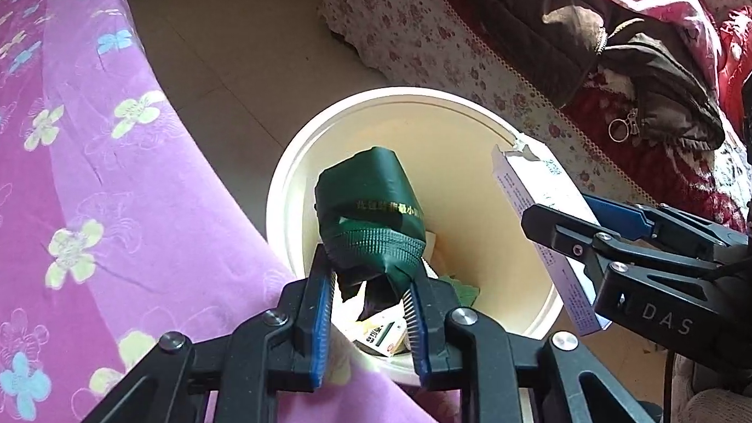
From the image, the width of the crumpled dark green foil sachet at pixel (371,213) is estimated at 3.3 centimeters.
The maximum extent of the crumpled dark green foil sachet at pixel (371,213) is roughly 4.8 centimeters.
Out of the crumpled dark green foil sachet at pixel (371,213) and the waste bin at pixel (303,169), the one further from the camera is the waste bin.
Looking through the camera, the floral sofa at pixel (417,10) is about 59.8 centimeters away.
